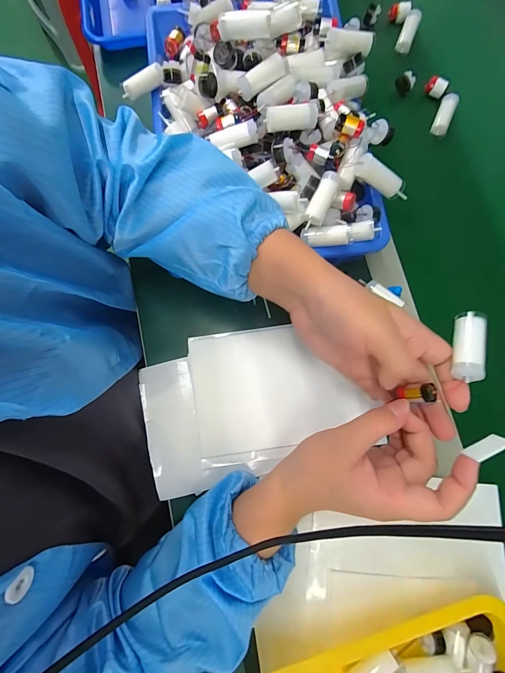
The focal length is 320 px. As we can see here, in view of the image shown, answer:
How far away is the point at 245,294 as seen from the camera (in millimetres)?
291

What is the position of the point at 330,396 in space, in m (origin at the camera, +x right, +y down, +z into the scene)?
(0.091, 0.070, 0.371)

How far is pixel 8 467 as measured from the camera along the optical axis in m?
0.202

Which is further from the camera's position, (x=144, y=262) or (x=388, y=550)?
(x=144, y=262)

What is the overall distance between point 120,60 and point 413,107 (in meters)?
0.441

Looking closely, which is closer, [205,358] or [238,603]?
[238,603]

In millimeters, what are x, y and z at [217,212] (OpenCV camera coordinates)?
(-27, -97, 250)

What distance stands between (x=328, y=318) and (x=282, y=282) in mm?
52

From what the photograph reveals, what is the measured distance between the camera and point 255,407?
1.235 feet

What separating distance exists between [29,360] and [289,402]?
0.854ft

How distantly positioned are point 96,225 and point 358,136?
0.884 ft

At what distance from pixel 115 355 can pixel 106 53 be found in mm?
466

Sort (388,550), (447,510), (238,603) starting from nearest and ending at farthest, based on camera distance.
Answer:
1. (447,510)
2. (238,603)
3. (388,550)

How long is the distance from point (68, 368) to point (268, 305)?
223mm

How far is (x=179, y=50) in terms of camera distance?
1.209 feet

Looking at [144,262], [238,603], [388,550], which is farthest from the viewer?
[144,262]

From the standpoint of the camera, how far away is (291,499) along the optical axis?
264 millimetres

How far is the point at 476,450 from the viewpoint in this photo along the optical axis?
0.744 feet

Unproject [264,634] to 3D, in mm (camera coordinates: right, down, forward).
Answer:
(12, 295, 315)

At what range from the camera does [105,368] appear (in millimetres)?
296

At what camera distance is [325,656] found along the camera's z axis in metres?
0.266

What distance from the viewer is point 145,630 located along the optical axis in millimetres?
270

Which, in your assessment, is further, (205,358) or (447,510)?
(205,358)
